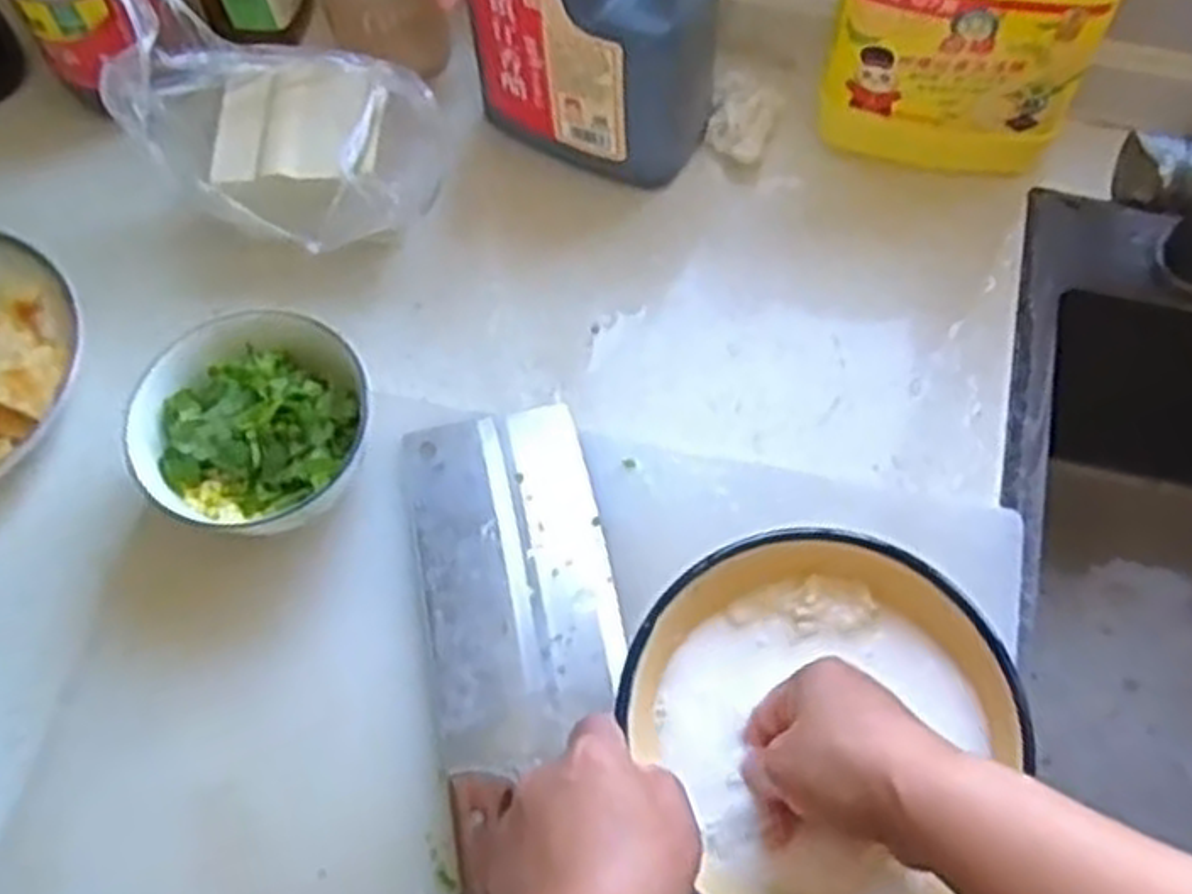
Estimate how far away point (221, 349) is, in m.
0.559
